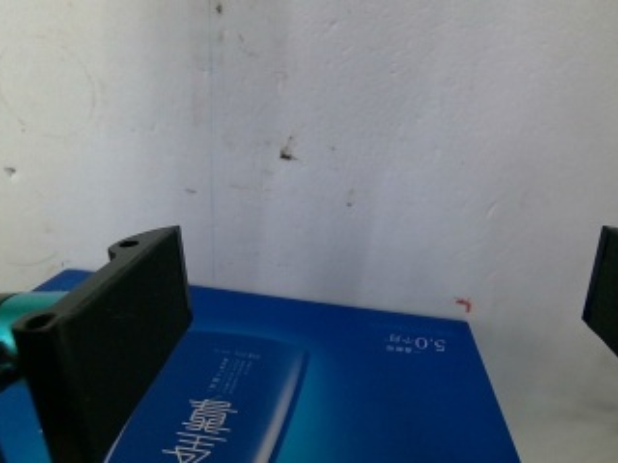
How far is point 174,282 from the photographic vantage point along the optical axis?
9.1 cm

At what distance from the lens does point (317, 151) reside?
223mm

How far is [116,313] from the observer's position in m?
0.07

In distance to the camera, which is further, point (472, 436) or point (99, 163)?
point (99, 163)

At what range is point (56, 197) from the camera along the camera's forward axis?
25.2 centimetres

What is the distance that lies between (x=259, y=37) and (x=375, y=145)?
78 mm

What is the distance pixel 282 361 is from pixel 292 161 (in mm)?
103

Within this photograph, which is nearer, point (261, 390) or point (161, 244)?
point (161, 244)

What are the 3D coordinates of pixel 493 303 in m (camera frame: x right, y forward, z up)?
(0.111, 0.242, -0.044)

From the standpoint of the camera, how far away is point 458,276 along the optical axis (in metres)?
0.24

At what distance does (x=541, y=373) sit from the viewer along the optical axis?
0.26 meters

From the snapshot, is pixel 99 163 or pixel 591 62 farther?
pixel 99 163

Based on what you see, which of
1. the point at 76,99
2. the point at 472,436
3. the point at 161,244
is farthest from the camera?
the point at 76,99

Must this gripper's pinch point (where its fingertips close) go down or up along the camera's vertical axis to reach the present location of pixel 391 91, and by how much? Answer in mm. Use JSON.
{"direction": "up", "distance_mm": 78}

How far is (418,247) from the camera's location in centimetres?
23.5

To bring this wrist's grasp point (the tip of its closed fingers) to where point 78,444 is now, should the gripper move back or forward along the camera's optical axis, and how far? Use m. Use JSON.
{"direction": "back", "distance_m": 0.049}

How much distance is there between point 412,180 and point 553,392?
0.571ft

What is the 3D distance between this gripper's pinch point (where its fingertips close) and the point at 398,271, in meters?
0.13

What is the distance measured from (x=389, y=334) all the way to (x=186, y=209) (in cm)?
13.3

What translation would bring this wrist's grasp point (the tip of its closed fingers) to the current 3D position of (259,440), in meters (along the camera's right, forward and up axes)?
(-0.039, 0.047, -0.071)

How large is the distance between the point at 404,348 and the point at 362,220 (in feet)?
0.24

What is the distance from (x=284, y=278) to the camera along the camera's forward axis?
0.25m

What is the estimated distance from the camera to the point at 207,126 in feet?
0.74

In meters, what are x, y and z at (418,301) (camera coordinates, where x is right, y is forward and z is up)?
(0.066, 0.247, -0.042)

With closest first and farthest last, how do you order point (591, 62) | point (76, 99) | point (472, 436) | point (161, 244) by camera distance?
point (161, 244)
point (472, 436)
point (591, 62)
point (76, 99)

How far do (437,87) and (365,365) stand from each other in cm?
14.2

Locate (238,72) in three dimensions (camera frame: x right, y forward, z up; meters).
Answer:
(-0.035, 0.214, 0.080)
